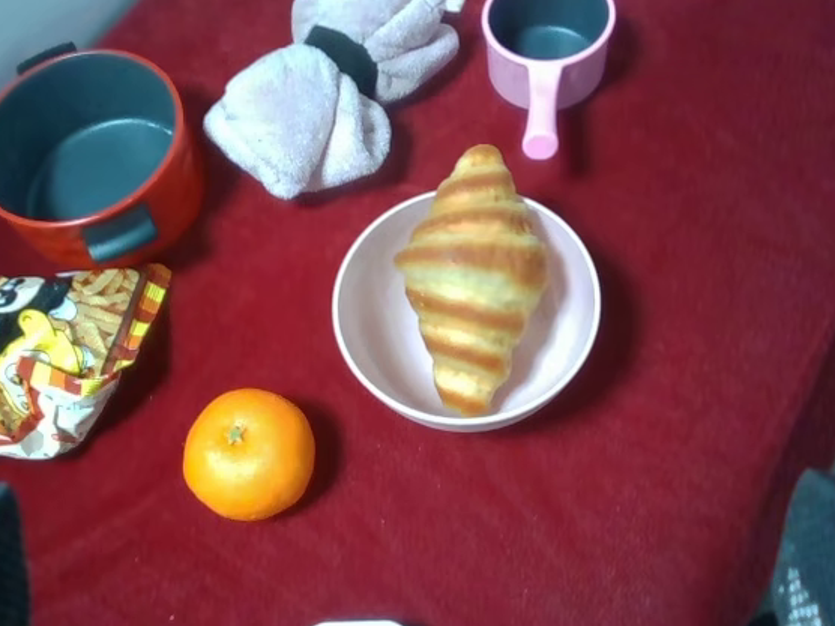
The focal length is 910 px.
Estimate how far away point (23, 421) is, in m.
0.55
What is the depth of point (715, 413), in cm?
52.9
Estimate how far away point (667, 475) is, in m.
0.52
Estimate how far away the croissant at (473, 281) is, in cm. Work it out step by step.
Actual size ≈ 7.7 cm
Opposite edges: (411, 302), (545, 258)
Size in the image = √((545 − 411)² + (302 − 258)²) = 141 px
Depth = focal length × actual size / size in the image = 910 × 7.7 / 141 = 49.7 cm
